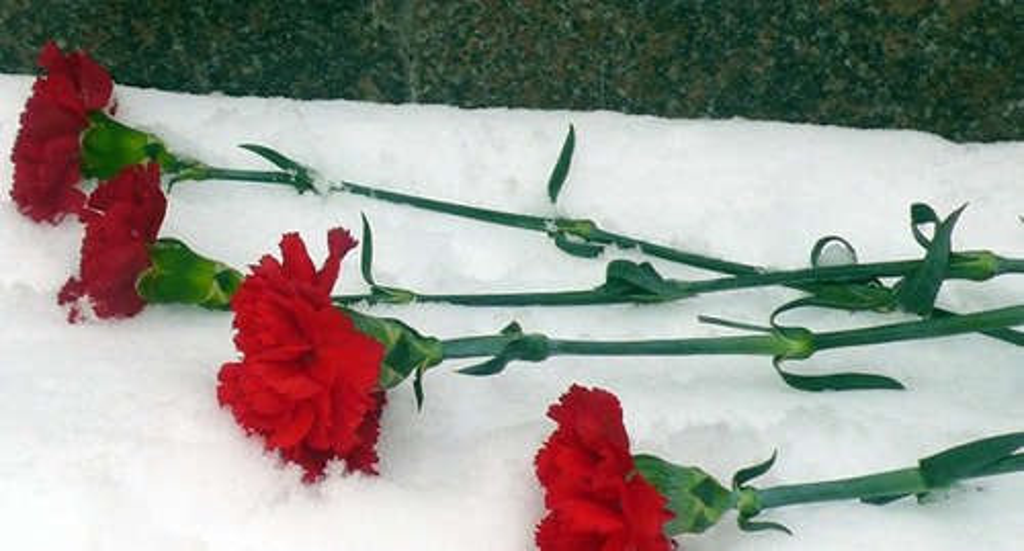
The thin green stalk seen at (846, 488) is approximately 0.005 m in width.
The width across the green leaf seen at (838, 382) works out to 0.005 m.
The span of the red carnation seen at (304, 363) along its longest direction is 0.069 m.
The true width of the green stem seen at (492, 298) is 0.004 m.
As the crow flies, the green leaf seen at (838, 382) to the thin green stalk seen at (846, 488) is 0.068 m.
